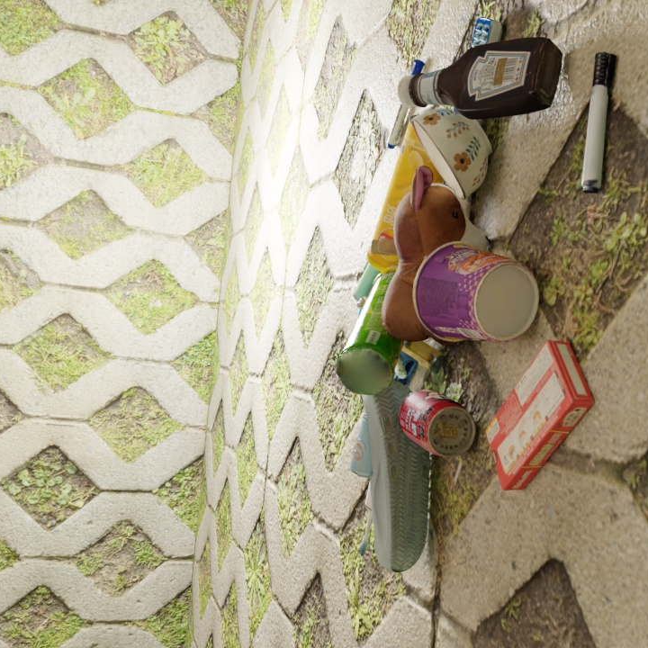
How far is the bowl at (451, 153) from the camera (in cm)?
97.9
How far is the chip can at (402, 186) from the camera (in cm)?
112.5
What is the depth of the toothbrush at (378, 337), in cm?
116.9
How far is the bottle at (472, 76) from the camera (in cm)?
90.0
